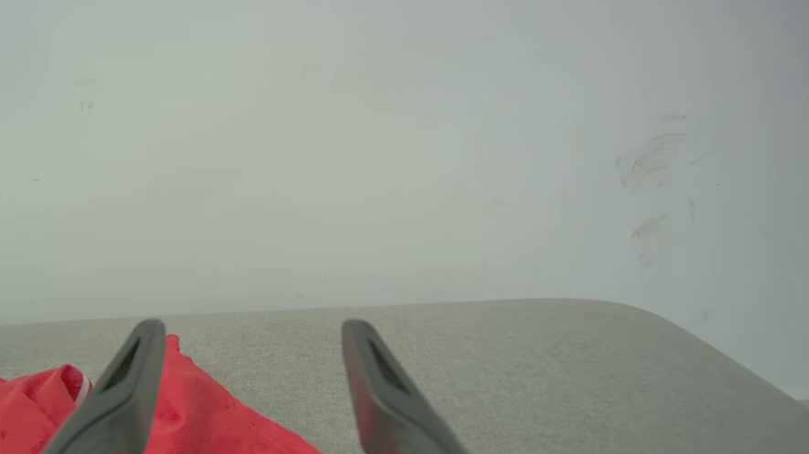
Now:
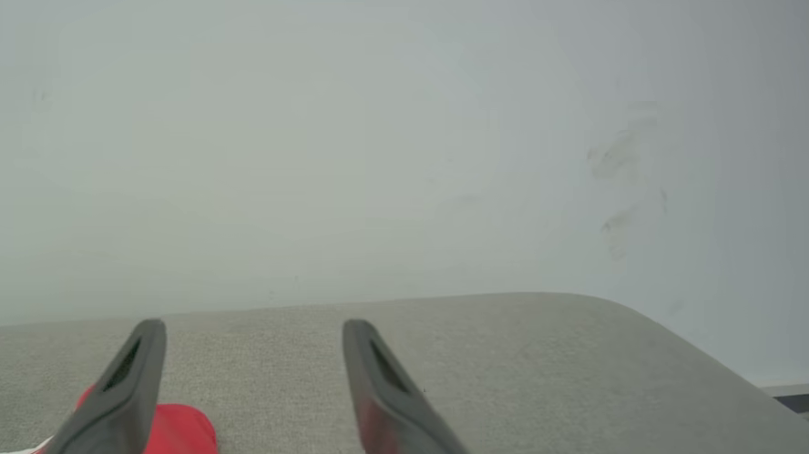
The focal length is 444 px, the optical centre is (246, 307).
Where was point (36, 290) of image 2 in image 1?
[77, 290]
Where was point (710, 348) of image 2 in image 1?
[739, 357]
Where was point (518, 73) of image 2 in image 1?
[547, 85]
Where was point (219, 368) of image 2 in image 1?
[258, 360]
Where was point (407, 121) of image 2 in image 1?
[437, 131]
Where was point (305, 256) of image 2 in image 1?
[335, 260]
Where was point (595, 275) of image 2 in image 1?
[623, 282]
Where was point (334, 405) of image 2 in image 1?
hidden
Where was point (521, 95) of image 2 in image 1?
[549, 107]
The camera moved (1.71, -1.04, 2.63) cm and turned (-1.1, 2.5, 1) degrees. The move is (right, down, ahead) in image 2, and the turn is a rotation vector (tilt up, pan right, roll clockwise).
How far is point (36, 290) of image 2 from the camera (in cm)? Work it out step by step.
In image 1: (77, 290)
Lens distortion: small
Without the rotation = (77, 290) rotated by (1.1, -2.5, -1) degrees = (54, 284)
Parallax in x = 54 - 36 = 18 px
Pixels from centre = 54 - 246 = -192 px
Depth = (focal length * move right - pixels from centre * move ahead) / parallax = (444 * 1.71 - (-192) * 2.63) / 18 = (759.24 - (-504.96)) / 18 = 1264.2 / 18 = 70.2 cm
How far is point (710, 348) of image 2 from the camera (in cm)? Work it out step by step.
In image 1: (739, 357)
Lens distortion: too large to triangulate
Depth ≈ 65.0 cm
